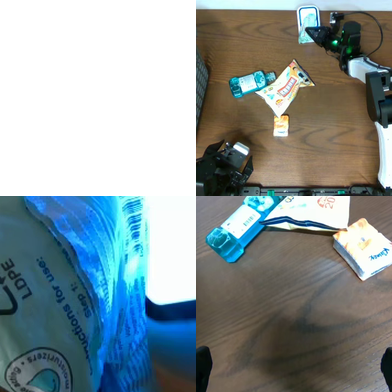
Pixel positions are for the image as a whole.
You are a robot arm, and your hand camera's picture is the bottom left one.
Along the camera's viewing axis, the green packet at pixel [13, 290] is 7.2 centimeters out.
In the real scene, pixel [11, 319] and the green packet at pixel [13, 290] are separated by 0.6 centimeters, point to point.
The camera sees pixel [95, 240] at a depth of 8.4 centimeters.
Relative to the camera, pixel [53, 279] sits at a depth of 7.6 centimeters.
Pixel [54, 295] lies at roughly 7.5 centimeters from the camera.
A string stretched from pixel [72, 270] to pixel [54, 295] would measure 0.7 centimeters.
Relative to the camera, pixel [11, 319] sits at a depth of 7.1 centimeters.
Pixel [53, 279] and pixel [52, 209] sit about 1.7 centimeters from each other.
